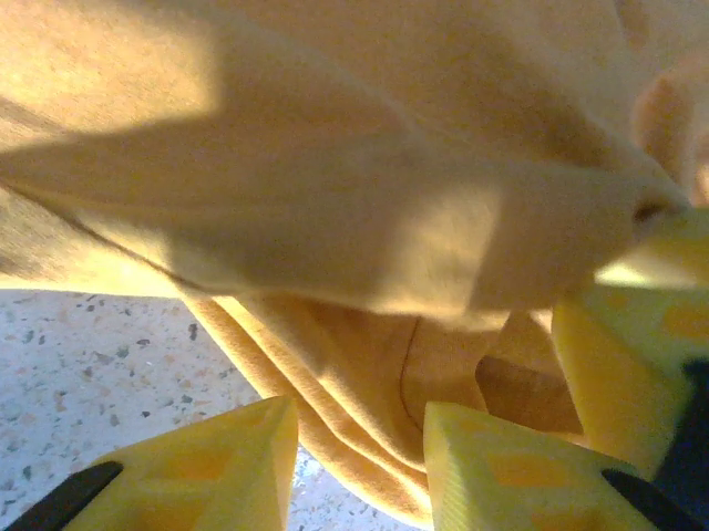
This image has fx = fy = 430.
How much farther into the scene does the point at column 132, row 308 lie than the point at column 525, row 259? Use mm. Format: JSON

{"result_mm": 24}

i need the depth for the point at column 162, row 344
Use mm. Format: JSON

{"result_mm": 110}

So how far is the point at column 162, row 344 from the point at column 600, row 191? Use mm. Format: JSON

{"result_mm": 108}

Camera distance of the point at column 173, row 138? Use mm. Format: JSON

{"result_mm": 79}

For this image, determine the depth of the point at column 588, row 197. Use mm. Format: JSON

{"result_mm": 86}

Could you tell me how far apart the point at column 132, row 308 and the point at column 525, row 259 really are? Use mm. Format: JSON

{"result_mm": 92}

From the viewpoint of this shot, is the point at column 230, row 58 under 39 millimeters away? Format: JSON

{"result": false}

